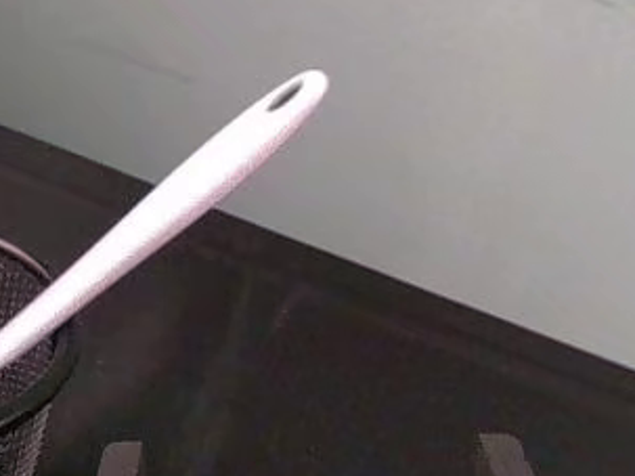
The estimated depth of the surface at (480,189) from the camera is 29.9 in.
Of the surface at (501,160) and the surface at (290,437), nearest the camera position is the surface at (290,437).
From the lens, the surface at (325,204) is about 31.5 in away.
